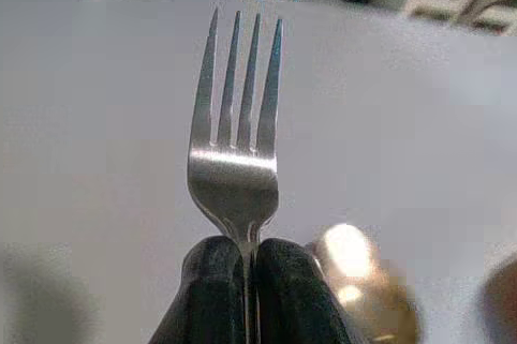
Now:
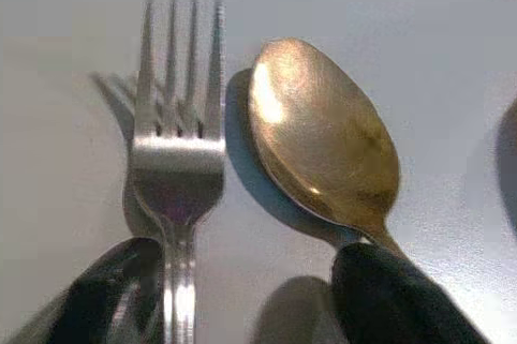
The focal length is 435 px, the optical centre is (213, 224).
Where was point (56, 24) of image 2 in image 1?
[197, 212]
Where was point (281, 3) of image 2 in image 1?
[332, 210]
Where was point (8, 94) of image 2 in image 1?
[174, 255]
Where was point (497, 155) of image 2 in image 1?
[480, 318]
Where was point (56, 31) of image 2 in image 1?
[198, 217]
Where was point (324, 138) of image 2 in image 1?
[377, 299]
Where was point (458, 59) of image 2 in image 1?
[446, 253]
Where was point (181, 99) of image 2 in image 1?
hidden
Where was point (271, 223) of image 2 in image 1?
out of view
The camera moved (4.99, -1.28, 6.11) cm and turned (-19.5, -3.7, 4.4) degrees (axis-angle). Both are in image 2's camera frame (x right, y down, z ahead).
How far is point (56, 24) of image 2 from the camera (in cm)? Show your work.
In image 1: (197, 212)
Lens distortion: small
With the camera's turn undone = (197, 212) rotated by (19.5, 3.7, -4.4) degrees = (218, 57)
Disparity in x = 218 - 56 = 162 px
Pixels from centre = 218 - 213 = 5 px
Depth = (focal length × move right - pixels from centre × move ahead) / disparity = (435 × 4.99 - 5 × 6.11) / 162 = (2170.65 - 30.55) / 162 = 2140.1 / 162 = 13.2 cm
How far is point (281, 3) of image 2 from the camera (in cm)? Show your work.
In image 1: (332, 210)
Lens distortion: small
With the camera's turn undone = (332, 210) rotated by (19.5, 3.7, -4.4) degrees = (366, 40)
Disparity in x = 366 - 281 = 85 px
Pixels from centre = 366 - 213 = 153 px
Depth = (focal length × move right - pixels from centre × move ahead) / disparity = (435 × 4.99 - 153 × 6.11) / 85 = (2170.65 - 934.83) / 85 = 1235.82 / 85 = 14.5 cm
